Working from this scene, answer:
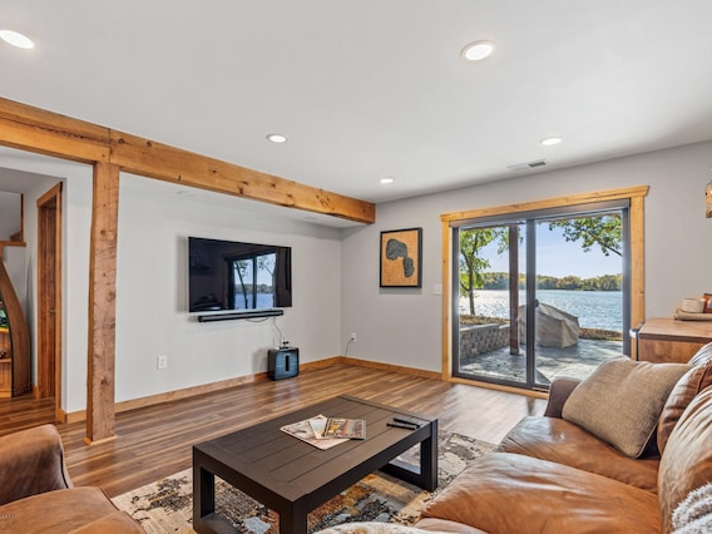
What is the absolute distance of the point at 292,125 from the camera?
2.79 m

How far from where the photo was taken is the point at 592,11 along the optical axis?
65.6 inches

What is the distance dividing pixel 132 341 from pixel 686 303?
15.7 ft

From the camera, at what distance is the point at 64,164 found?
291 cm

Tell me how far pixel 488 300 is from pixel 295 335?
101 inches

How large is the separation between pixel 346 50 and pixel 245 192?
82.6 inches

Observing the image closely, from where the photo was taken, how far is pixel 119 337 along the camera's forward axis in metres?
3.60

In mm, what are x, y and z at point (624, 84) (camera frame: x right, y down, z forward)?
(1571, -1068, 2282)

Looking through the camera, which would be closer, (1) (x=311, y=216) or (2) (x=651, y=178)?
(2) (x=651, y=178)

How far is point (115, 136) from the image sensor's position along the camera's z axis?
9.17 ft

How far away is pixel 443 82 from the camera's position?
2218mm

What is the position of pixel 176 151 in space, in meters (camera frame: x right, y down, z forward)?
(-1.51, -0.97, 3.15)

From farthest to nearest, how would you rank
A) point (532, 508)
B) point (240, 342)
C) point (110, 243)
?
point (240, 342)
point (110, 243)
point (532, 508)

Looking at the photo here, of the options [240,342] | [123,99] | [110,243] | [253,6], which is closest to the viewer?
[253,6]

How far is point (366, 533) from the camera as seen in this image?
64 cm

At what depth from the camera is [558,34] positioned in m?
1.82

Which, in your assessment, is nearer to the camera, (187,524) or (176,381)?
(187,524)

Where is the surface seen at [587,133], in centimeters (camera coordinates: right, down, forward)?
(179, -103, 301)

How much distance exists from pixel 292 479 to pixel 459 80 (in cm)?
221

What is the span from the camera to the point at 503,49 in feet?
6.29

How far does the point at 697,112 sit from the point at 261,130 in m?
3.04

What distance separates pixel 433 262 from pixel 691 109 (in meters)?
2.81

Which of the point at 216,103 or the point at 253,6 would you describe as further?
the point at 216,103
